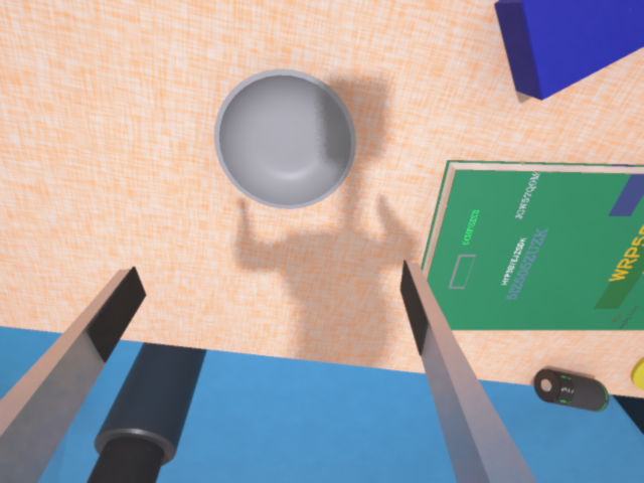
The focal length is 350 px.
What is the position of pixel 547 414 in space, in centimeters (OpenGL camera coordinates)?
(106.4, -81.3, -163.1)

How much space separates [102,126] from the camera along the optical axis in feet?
0.71

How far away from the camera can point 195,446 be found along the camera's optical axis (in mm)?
1694

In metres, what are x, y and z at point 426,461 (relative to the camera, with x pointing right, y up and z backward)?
(0.557, -1.176, -1.853)

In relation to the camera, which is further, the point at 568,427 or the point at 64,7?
the point at 568,427

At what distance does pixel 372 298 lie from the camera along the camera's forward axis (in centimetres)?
30.5

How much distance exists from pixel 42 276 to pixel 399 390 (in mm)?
1471

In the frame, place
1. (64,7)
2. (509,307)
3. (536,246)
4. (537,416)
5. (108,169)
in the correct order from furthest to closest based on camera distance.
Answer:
(537,416)
(509,307)
(536,246)
(108,169)
(64,7)

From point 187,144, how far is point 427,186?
166mm

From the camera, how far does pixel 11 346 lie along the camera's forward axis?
49.85 inches

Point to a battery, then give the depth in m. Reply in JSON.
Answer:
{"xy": [571, 390], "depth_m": 0.344}

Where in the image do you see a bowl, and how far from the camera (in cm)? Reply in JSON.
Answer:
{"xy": [285, 139], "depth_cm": 22.1}

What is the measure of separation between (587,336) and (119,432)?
0.50m

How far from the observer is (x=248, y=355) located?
4.378 feet

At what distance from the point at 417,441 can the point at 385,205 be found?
72.81 inches

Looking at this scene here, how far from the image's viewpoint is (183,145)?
0.23m

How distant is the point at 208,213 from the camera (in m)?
0.25

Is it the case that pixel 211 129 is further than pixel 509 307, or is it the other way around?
pixel 509 307

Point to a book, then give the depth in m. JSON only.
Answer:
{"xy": [538, 246], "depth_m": 0.256}

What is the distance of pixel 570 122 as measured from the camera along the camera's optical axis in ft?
0.74
